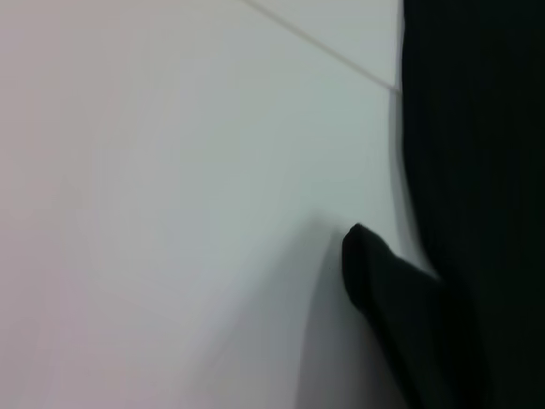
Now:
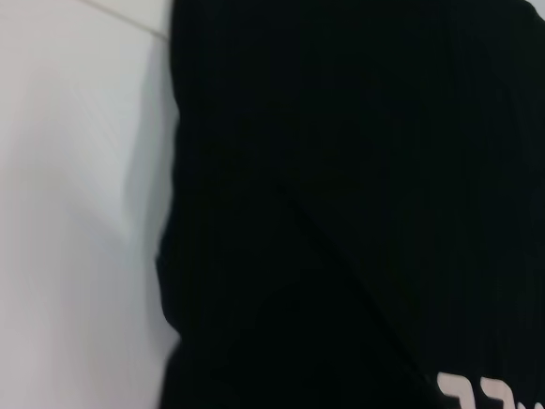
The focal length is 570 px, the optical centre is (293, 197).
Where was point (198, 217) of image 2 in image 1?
[443, 243]
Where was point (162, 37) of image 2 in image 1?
[396, 91]
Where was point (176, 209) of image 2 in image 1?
[422, 236]
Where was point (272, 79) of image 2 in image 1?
[481, 133]
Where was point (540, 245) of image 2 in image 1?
out of view
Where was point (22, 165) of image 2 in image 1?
[317, 187]
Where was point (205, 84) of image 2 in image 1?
[432, 134]
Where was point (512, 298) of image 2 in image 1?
out of view
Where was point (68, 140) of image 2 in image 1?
[343, 170]
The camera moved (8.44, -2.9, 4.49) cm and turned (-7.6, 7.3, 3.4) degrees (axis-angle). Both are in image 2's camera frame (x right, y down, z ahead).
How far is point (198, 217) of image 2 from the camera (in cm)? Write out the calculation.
Same point in image 1: (443, 243)
Lens distortion: small
With the camera's turn undone = (443, 243) rotated by (7.6, -7.3, -3.4) degrees = (367, 160)
Parallax in x = 367 - 198 = 169 px
Pixels from centre = 367 - 293 = 74 px
Depth = (focal length × move right - pixels from centre × move ahead) / parallax = (570 × 8.44 - 74 × 4.49) / 169 = (4810.8 - 332.26) / 169 = 4478.54 / 169 = 26.5 cm
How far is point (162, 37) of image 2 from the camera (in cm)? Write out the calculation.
Same point in image 1: (396, 91)
Lens distortion: small
With the camera's turn undone = (396, 91) rotated by (7.6, -7.3, -3.4) degrees = (316, 8)
Parallax in x = 316 - 162 = 154 px
Pixels from centre = 316 - 293 = 23 px
Depth = (focal length × move right - pixels from centre × move ahead) / parallax = (570 × 8.44 - 23 × 4.49) / 154 = (4810.8 - 103.27) / 154 = 4707.53 / 154 = 30.6 cm
